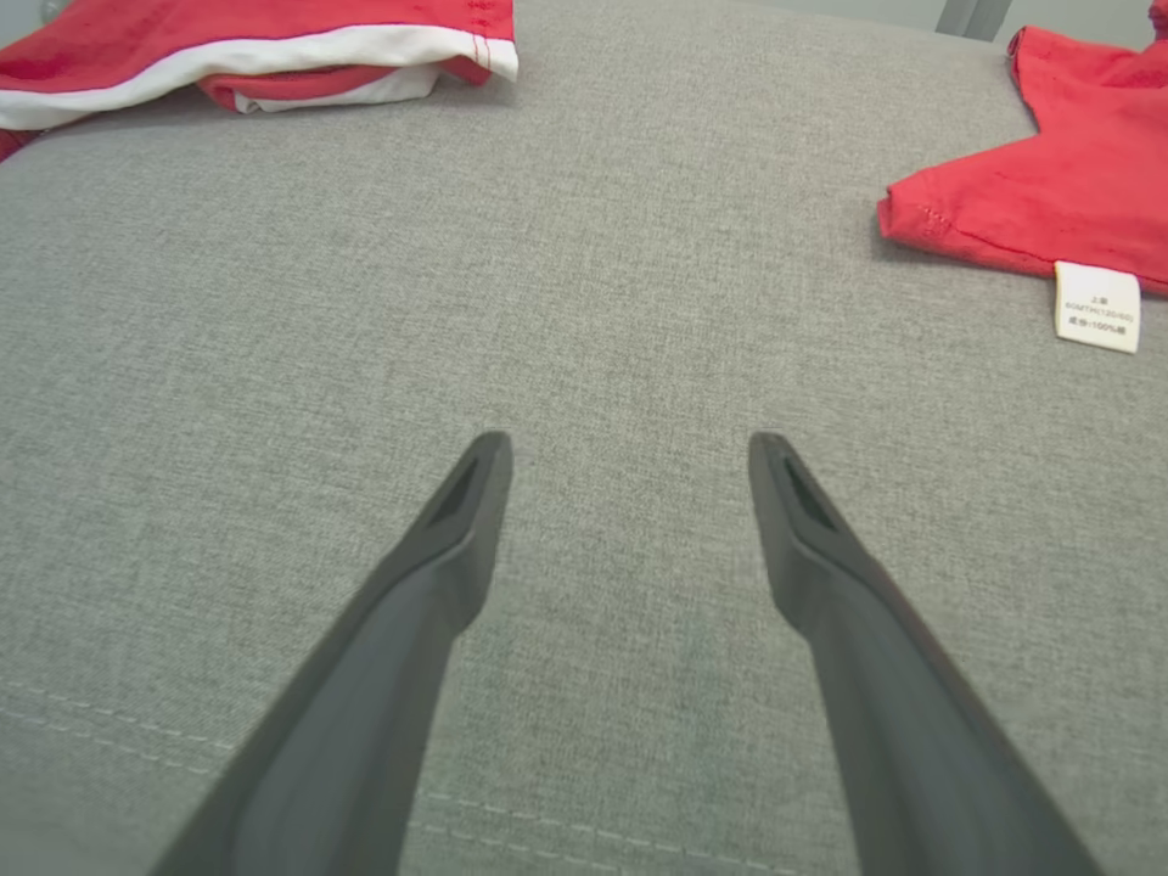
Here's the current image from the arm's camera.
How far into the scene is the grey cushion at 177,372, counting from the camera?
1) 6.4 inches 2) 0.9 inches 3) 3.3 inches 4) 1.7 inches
1) 6.4 inches
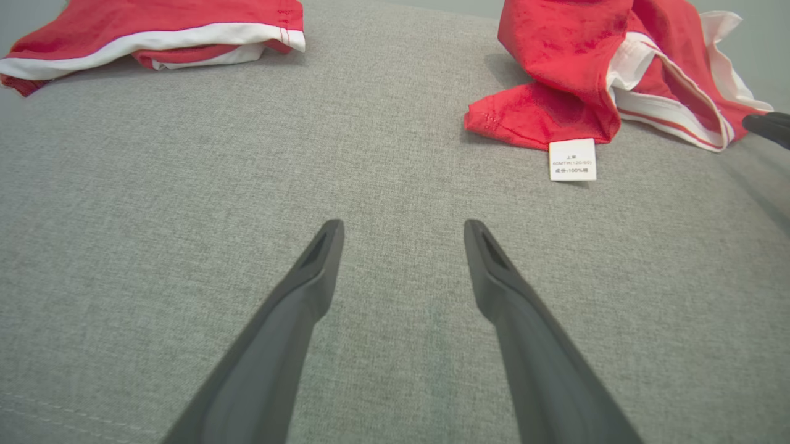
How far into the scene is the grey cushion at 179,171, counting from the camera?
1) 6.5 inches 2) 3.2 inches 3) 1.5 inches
1) 6.5 inches
